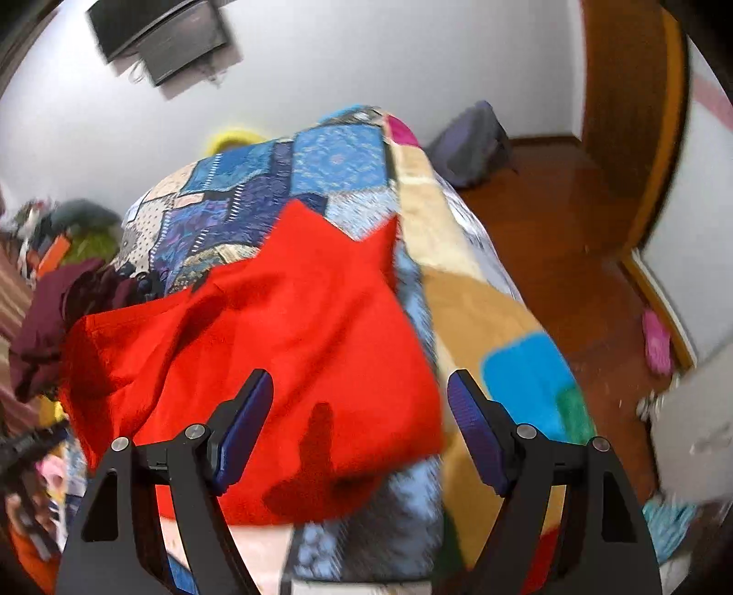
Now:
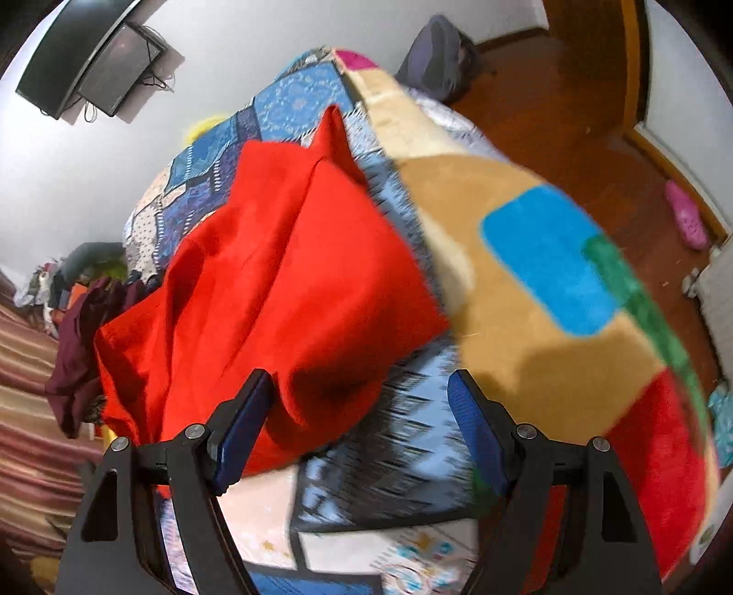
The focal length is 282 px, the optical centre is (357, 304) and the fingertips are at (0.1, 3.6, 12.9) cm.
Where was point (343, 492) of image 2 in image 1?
[334, 554]
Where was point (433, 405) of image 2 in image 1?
[418, 501]
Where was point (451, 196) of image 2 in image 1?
[465, 326]
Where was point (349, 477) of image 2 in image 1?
[341, 543]
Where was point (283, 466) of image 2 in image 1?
[282, 524]
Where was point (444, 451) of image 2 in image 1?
[419, 535]
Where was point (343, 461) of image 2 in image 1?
[338, 530]
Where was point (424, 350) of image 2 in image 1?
[419, 459]
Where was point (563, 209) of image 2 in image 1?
[551, 357]
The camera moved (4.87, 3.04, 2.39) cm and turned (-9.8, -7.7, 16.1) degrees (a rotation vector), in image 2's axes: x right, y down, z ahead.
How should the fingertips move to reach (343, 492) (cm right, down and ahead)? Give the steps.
Match in image 1: (334, 554)
Lens distortion: too large to triangulate
Depth by eye ~ 11.3 cm
Right of the camera ~ -0.7 cm
Down from the camera ~ 9.0 cm
Offset = (right, down, depth) - fingertips = (-0.7, 9.0, 11.3) - (0.1, 3.6, 12.9) = (-0.8, 5.4, -1.6) cm
Is that point where the fingertips would close? no
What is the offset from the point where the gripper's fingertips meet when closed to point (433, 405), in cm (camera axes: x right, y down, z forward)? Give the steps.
Match in image 1: (418, 501)
Lens distortion: too large to triangulate
Depth by eye ~ 12.8 cm
Right of the camera ~ 3.7 cm
Down from the camera ~ 5.0 cm
Offset = (right, down, depth) - fingertips = (3.7, 5.0, 12.8) - (0.1, 3.6, 12.9) = (3.6, 1.4, -0.1) cm
Is that point where the fingertips would close? maybe
